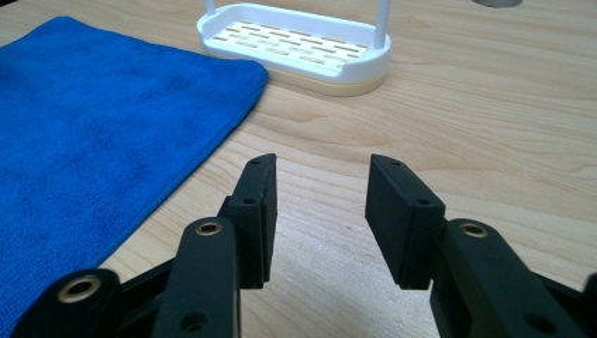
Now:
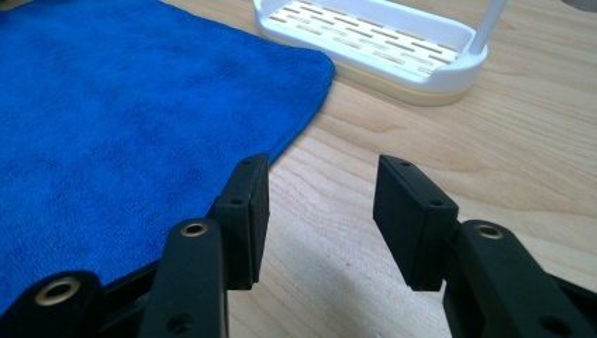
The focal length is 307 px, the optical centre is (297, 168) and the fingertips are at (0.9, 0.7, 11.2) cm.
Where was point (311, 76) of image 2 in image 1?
[244, 81]
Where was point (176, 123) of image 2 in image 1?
[129, 131]
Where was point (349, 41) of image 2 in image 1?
[280, 50]
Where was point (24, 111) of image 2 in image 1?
out of view
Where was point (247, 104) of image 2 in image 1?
[191, 111]
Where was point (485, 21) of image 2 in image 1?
[378, 19]
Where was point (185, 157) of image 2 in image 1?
[133, 156]
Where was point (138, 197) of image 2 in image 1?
[93, 193]
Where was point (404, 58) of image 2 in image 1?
[326, 59]
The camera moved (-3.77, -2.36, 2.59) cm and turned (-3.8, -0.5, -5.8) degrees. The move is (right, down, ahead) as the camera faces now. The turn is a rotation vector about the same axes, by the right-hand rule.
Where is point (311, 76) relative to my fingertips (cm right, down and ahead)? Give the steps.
Same point in image 1: (244, 81)
Lens distortion: small
Corrected for the turn = (244, 81) rotated by (3.8, 0.5, 5.8) degrees = (256, 54)
Shift in x = 256 - 311 = -55 px
Pixels from centre = 256 - 297 = -41 px
Depth = (focal length * move right - pixels from centre * move ahead) / shift = (307 * (-3.77) - (-41) * 2.59) / (-55) = (-1157.39 - (-106.19)) / (-55) = -1051.2 / (-55) = 19.1 cm
Right of the camera = (x - centre x) * depth / focal length = (311 - 297) * 19.1 / 307 = 0.9 cm
Down from the camera = (y - centre y) * depth / focal length = (76 - 168) * 19.1 / 307 = -5.7 cm
From the fingertips = (right, down, depth) - fingertips = (0.9, -5.7, 19.1) - (0.9, 0.7, 11.2) = (0.0, -6.4, 7.9) cm
Is that point where the fingertips would close? no
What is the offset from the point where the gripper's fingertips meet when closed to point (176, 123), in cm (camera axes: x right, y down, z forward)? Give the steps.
Same point in image 1: (129, 131)
Lens distortion: small
Corrected for the turn = (129, 131) rotated by (3.8, 0.5, 5.8) degrees = (136, 94)
Shift in x = 136 - 176 = -40 px
Pixels from centre = 136 - 297 = -161 px
Depth = (focal length * move right - pixels from centre * move ahead) / shift = (307 * (-3.77) - (-161) * 2.59) / (-40) = (-1157.39 - (-416.99)) / (-40) = -740.4 / (-40) = 18.5 cm
Right of the camera = (x - centre x) * depth / focal length = (176 - 297) * 18.5 / 307 = -7.3 cm
Down from the camera = (y - centre y) * depth / focal length = (123 - 168) * 18.5 / 307 = -2.7 cm
From the fingertips = (right, down, depth) - fingertips = (-7.3, -2.7, 18.5) - (0.9, 0.7, 11.2) = (-8.2, -3.4, 7.3) cm
Is that point where the fingertips would close? no
